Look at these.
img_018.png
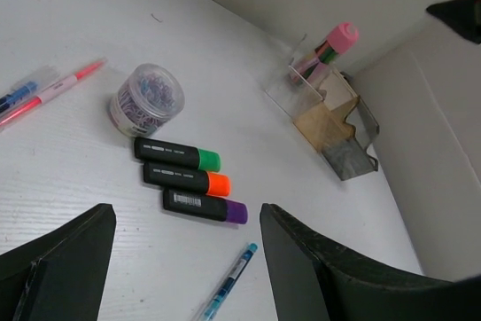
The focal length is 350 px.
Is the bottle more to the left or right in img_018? right
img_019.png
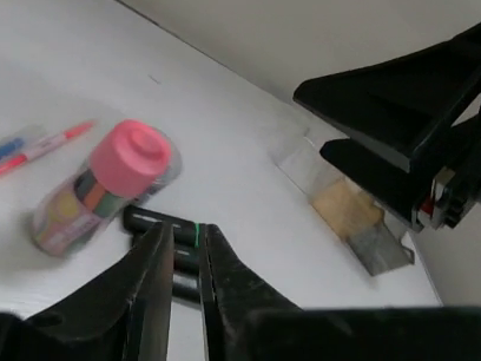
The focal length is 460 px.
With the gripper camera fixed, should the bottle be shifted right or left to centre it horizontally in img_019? right
